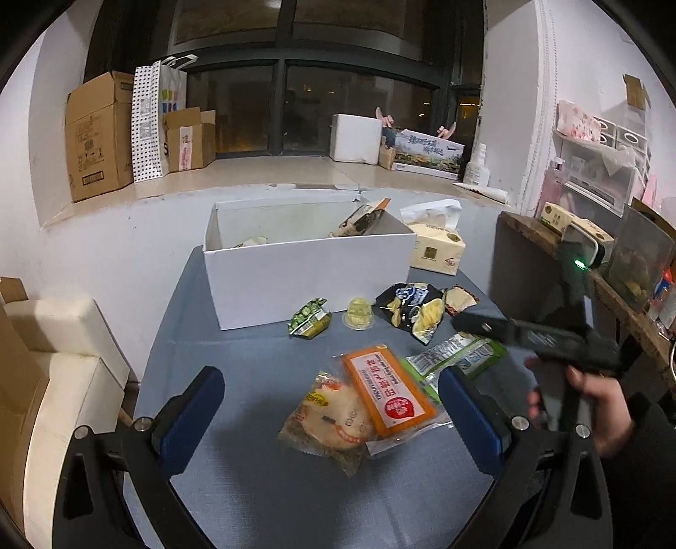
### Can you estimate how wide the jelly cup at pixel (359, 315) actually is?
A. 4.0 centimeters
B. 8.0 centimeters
A

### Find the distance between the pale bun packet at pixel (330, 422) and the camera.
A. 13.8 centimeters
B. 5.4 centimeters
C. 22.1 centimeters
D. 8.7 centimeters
C

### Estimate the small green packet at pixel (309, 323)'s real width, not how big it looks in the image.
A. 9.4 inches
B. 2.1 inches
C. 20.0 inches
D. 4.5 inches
B

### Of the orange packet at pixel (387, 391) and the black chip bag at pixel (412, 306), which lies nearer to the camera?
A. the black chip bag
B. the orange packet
B

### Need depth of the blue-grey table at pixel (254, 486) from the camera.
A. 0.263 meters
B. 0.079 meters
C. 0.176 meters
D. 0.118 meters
C

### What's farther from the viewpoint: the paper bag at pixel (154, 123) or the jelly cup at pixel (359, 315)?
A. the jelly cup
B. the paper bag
B

